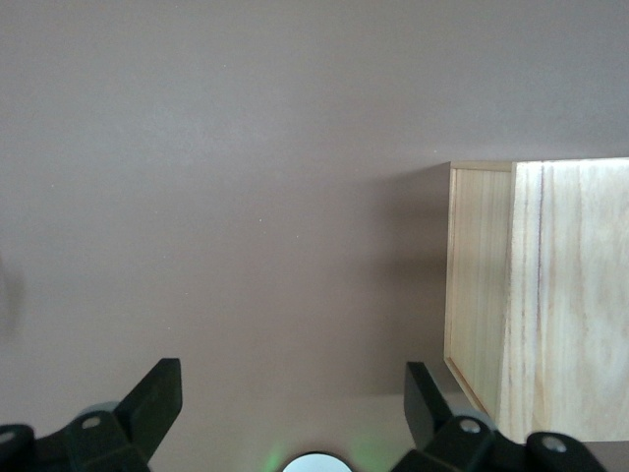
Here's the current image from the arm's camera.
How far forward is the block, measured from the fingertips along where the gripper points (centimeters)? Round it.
I'd say 26 centimetres.
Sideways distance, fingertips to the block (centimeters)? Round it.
Something like 26 centimetres right.
